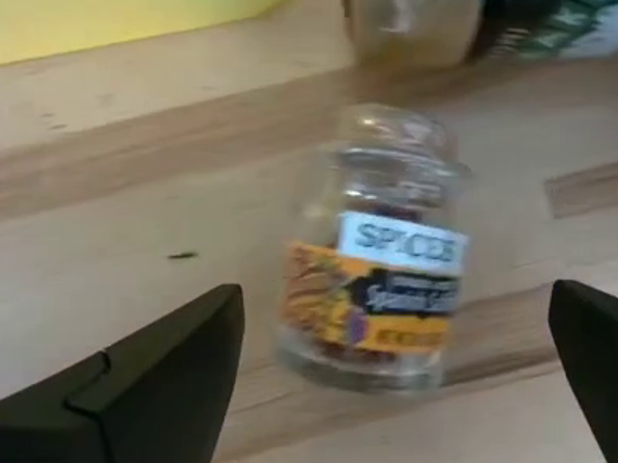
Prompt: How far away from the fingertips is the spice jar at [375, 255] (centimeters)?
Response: 1.4 cm

